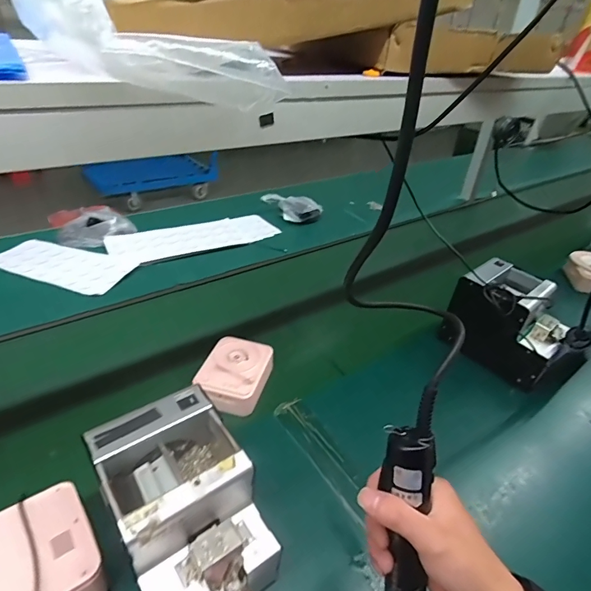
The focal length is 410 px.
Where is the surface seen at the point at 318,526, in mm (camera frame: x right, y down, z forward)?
(30, 307, 542)

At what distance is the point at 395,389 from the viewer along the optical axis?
687mm

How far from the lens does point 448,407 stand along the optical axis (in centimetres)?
80.2

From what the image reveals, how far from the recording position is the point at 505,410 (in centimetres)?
73.6

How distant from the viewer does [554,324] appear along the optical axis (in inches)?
27.39

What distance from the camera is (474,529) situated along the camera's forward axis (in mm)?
326

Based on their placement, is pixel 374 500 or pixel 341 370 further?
pixel 341 370

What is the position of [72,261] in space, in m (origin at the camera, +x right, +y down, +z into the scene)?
(-0.519, -0.079, 0.951)

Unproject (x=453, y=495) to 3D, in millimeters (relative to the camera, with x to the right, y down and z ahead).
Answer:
(133, 168, 343)

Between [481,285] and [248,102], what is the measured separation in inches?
20.79

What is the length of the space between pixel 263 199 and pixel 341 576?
99.9 centimetres

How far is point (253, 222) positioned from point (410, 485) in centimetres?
100.7

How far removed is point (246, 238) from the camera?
1091 mm

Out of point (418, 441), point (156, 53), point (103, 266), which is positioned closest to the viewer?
point (156, 53)

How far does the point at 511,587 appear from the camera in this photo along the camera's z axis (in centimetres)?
30.7

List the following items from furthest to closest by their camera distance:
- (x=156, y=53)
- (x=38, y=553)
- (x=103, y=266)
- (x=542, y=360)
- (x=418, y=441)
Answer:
1. (x=103, y=266)
2. (x=542, y=360)
3. (x=38, y=553)
4. (x=418, y=441)
5. (x=156, y=53)

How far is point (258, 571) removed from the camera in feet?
1.280

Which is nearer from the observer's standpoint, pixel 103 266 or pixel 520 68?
pixel 520 68

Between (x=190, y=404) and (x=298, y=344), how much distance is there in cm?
38.4

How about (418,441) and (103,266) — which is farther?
(103,266)

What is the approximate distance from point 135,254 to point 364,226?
653mm

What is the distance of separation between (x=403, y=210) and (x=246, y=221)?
48.1cm

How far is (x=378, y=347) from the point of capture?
0.694 m
